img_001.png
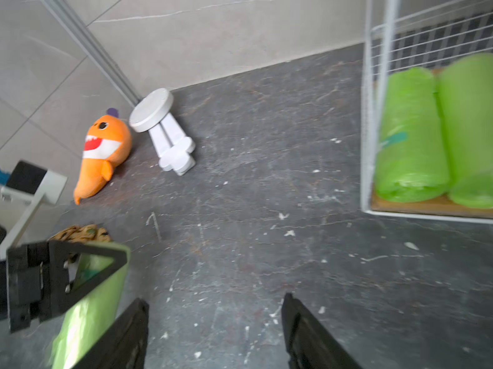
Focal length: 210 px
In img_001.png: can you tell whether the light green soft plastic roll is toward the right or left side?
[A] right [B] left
[A]
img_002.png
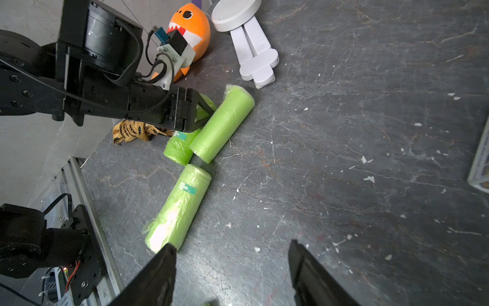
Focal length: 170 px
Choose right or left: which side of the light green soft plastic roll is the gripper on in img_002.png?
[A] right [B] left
[A]
